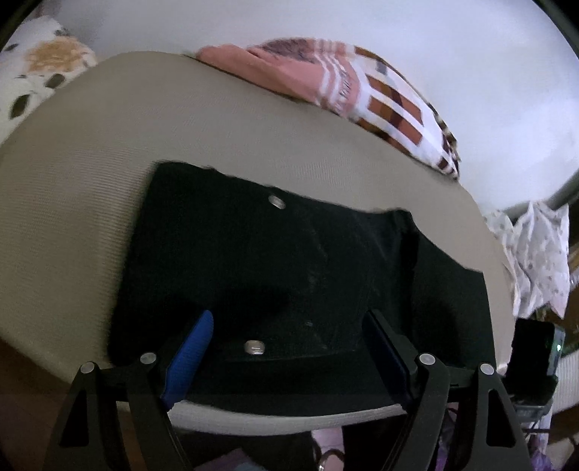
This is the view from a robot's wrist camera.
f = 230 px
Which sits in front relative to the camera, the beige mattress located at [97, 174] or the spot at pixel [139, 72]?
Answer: the beige mattress located at [97, 174]
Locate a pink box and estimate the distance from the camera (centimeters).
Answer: no pink box in this image
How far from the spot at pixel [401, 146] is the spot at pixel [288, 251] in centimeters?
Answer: around 38.9 cm
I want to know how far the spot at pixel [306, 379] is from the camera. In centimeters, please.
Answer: around 13.1 cm
